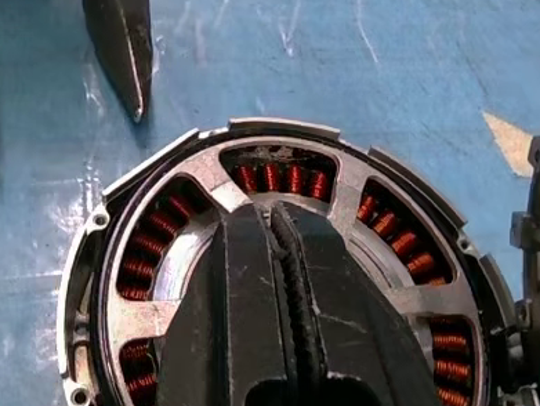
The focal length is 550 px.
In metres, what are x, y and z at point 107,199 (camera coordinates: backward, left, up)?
(-0.112, 0.034, 0.001)

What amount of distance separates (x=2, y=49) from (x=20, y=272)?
0.252ft

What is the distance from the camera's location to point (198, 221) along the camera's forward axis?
0.115 m

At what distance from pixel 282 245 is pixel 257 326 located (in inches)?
0.78

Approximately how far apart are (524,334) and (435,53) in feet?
0.421

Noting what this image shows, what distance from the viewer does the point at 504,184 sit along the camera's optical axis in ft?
0.606

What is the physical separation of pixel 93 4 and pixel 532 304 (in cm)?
14.0

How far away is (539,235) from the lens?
0.109 meters

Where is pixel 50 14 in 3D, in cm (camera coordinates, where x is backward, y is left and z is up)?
(-17.3, 7.4, 6.3)

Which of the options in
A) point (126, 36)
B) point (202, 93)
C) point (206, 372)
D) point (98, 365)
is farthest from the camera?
point (202, 93)

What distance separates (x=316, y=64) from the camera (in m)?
0.191

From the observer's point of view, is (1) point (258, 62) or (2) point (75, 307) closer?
(2) point (75, 307)

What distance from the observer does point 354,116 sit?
0.182 metres

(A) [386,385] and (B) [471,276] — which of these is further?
(B) [471,276]

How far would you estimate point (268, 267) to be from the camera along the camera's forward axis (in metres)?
0.075

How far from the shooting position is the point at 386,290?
0.115 metres

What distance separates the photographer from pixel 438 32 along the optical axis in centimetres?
21.7
